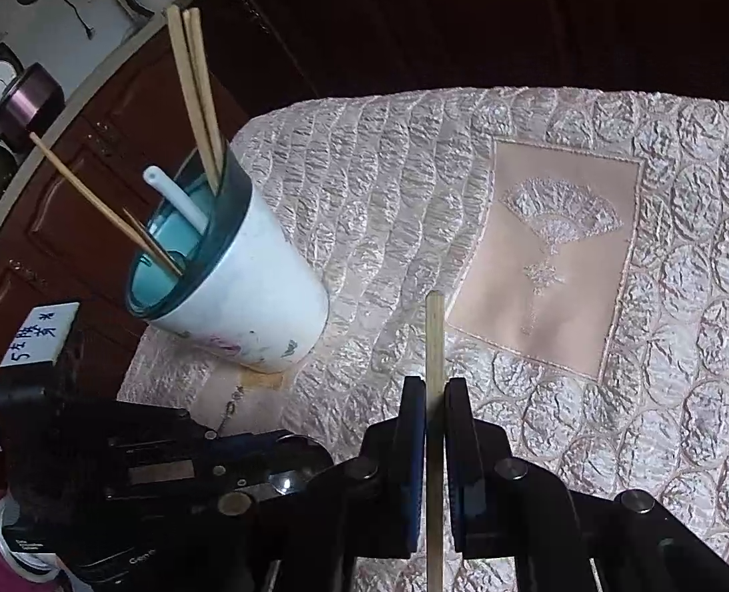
**Tell me how far into the scene the white cup at pixel (249, 291) sits, measured from the camera. In centimetres, please. Digits only.**
24.1

**Depth check: which is nearer the camera, the point at (727, 139) or the white spoon handle at pixel (178, 197)?**
point at (727, 139)

**How much distance separates the camera from the tabletop at pixel (721, 277) in centimetres? Digits only.**
16.0

**I want to know how far the point at (485, 439) is from the camera. In centimetres, please. Digits only.**
9.6

**What is the direct line distance between the tabletop at pixel (721, 277) and the white spoon handle at pixel (178, 197) in centimetres? Digits only.**
36.1

